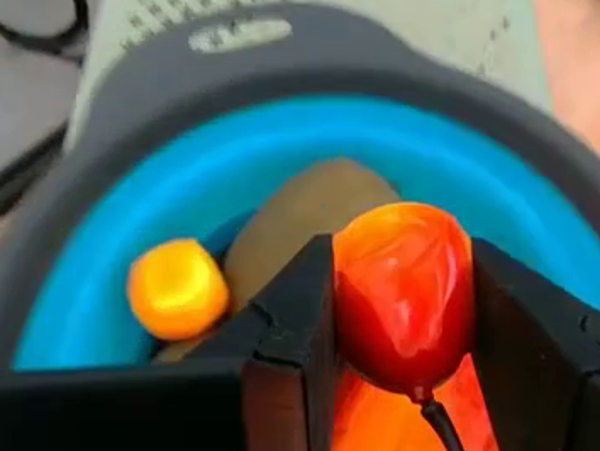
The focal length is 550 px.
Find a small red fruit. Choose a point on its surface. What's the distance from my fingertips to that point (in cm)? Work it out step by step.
Where the fingertips would meet: pixel (402, 257), depth ≈ 11.0 cm
Small red fruit: pixel (402, 248), depth ≈ 9.1 cm
Forward = object depth − fingertip depth = 9.1 − 11.0 = -1.9 cm
Right of the fingertips ≈ -0.2 cm
Down from the fingertips ≈ -0.5 cm
Total distance = √(forward² + right² + down²) = √((-1.9)² + (-0.2)² + (-0.5)²) = 2.0 cm
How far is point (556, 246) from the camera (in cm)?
18.4
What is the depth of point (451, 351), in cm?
8.7
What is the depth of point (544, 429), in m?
0.068
